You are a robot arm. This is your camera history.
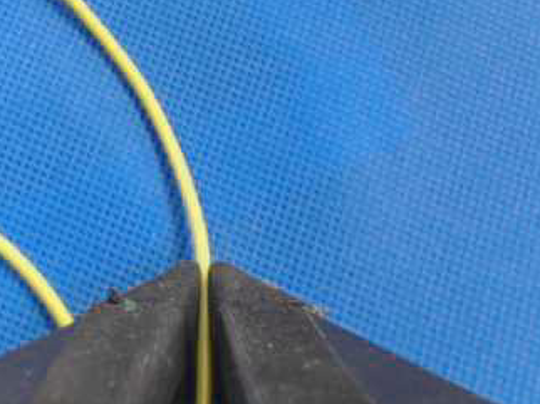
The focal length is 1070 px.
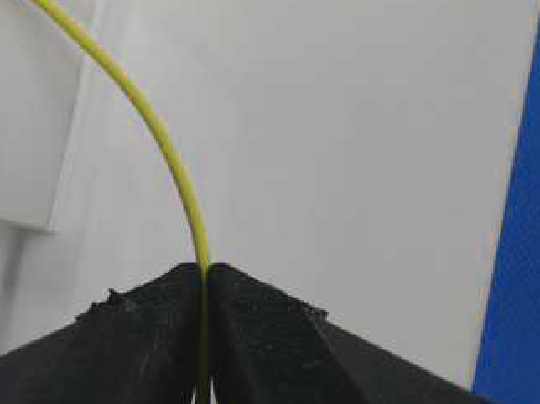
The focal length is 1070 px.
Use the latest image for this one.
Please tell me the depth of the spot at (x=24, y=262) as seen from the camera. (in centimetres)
20.7 centimeters
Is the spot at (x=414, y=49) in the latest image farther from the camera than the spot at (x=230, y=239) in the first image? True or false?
true
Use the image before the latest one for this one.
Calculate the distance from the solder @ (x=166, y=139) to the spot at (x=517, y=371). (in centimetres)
5.7 centimeters
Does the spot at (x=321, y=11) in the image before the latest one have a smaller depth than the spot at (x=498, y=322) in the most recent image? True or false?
true
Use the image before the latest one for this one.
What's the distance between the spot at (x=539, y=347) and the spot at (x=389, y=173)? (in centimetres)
3.1 centimeters
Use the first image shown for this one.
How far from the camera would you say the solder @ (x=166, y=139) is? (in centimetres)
14.8 centimeters
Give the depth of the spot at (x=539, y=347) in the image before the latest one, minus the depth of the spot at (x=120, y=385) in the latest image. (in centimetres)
5.5 centimeters
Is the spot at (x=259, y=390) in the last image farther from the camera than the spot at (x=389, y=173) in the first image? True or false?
false
